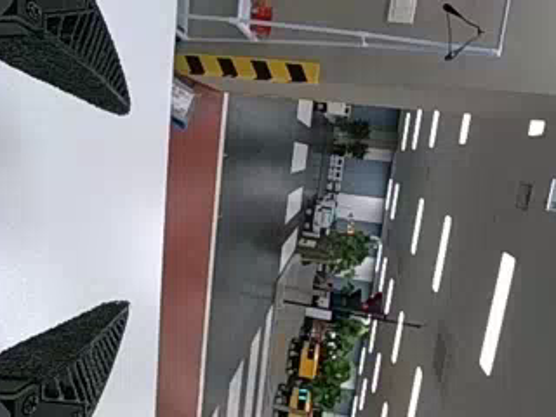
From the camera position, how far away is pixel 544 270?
303.1 cm

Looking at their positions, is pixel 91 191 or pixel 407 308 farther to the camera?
pixel 407 308

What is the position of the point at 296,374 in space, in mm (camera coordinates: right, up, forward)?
(441, -4010, 9080)

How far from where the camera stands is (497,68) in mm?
1733

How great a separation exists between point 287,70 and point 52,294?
1.826m

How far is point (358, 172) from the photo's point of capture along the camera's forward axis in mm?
13235

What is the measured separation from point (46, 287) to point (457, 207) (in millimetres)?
6083

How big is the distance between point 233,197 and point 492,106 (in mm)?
2254

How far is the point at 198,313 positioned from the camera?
315.2 cm

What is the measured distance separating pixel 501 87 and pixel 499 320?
2.784 m

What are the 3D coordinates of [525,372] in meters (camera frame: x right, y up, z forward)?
(2.054, -1.363, 3.094)

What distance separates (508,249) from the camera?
377.5cm

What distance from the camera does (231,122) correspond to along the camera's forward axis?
3.255 m

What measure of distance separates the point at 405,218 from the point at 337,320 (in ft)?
14.738

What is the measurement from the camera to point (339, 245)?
9221 mm

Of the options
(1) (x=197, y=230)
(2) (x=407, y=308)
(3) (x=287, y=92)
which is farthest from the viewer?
(2) (x=407, y=308)

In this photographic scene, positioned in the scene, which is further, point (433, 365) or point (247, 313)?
point (433, 365)

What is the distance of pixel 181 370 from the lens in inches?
117.94

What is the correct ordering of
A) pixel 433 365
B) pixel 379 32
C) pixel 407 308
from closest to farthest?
pixel 379 32 → pixel 433 365 → pixel 407 308

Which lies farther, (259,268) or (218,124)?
(259,268)

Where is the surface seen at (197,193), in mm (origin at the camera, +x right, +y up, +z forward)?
(-596, 110, 2782)

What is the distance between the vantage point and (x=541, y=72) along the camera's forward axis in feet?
5.570

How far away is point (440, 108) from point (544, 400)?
2308 millimetres
